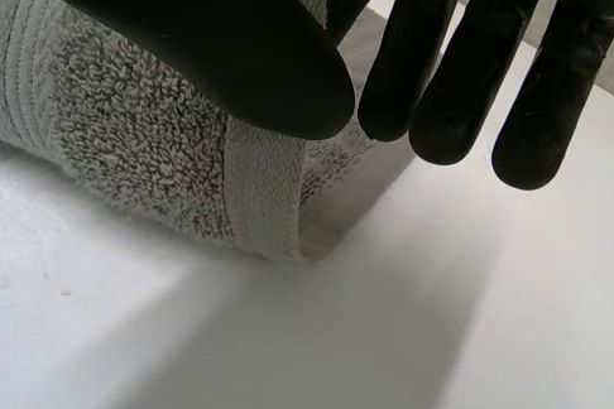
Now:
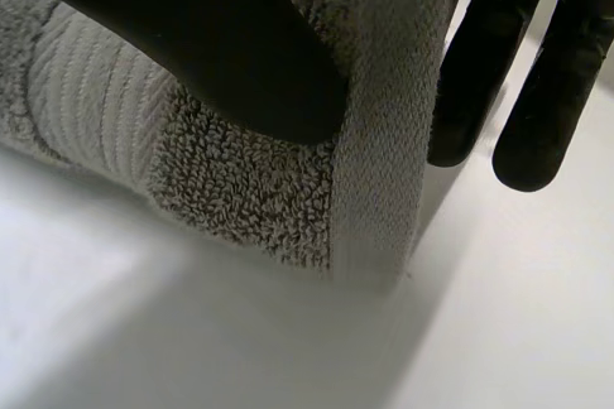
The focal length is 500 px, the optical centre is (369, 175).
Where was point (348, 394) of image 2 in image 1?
[302, 314]
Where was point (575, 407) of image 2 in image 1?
[537, 342]
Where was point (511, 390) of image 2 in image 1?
[470, 323]
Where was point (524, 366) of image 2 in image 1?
[486, 305]
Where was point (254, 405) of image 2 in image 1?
[208, 316]
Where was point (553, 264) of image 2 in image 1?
[524, 222]
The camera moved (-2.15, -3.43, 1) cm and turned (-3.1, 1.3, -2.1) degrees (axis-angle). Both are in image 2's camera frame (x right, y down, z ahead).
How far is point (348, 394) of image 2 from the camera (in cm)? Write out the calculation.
Match in image 1: (302, 314)
Lens distortion: small
Without the rotation = (302, 314) rotated by (3.1, -1.3, 2.1) degrees = (287, 283)
Shift in y = 283 - 394 = -111 px
Pixels from centre = 283 - 175 = 108 px
Depth = (focal length * move down - pixels from centre * move ahead) / shift = (500 * (-3.43) - 108 * 1) / (-111) = (-1715 - 108) / (-111) = -1823 / (-111) = 16.4 cm
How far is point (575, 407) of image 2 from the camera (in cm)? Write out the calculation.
Match in image 1: (537, 342)
Lens distortion: small
Without the rotation = (537, 342) rotated by (3.1, -1.3, 2.1) degrees = (516, 317)
Shift in y = 317 - 407 = -90 px
Pixels from centre = 317 - 175 = 142 px
Depth = (focal length * move down - pixels from centre * move ahead) / shift = (500 * (-3.43) - 142 * 1) / (-90) = (-1715 - 142) / (-90) = -1857 / (-90) = 20.6 cm
